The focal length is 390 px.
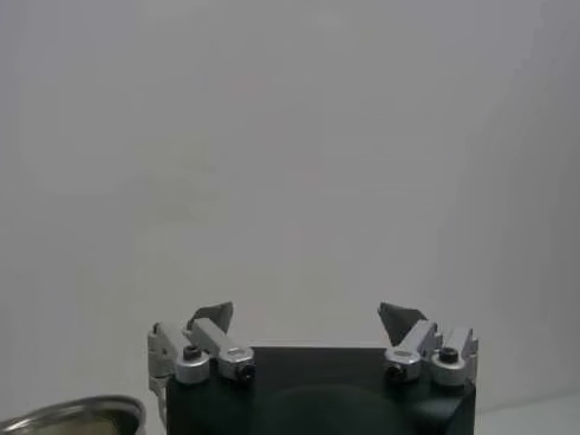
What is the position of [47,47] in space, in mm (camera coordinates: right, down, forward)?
(-389, -272, 615)

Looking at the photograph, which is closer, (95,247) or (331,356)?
(331,356)

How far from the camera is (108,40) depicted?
611 millimetres

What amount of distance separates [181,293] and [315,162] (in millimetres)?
296

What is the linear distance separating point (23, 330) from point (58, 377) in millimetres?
100

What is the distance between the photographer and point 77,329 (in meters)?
0.63

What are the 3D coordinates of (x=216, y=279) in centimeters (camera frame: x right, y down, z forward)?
(-11.5, 9.8, 60.8)

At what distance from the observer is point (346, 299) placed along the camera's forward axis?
23.03 inches

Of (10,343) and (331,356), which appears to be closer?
(331,356)

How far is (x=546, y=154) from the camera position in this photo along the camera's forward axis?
0.56 metres

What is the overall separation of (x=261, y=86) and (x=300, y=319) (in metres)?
0.36

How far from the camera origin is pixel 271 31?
1.911 feet

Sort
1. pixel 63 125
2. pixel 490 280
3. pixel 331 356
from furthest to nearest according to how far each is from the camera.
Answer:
pixel 63 125
pixel 490 280
pixel 331 356

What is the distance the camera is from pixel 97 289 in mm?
629

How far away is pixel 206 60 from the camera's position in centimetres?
60.6

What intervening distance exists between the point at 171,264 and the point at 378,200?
0.34 m

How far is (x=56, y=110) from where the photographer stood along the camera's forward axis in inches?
24.40

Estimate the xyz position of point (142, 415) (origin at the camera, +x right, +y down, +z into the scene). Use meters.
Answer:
(-0.118, 0.158, 0.307)

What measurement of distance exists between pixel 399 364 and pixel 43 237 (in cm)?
67.2

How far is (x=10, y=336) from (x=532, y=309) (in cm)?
83.1

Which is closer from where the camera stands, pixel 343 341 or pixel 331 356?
pixel 331 356

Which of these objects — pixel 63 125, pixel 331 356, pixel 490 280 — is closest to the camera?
pixel 331 356

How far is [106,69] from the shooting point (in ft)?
2.01
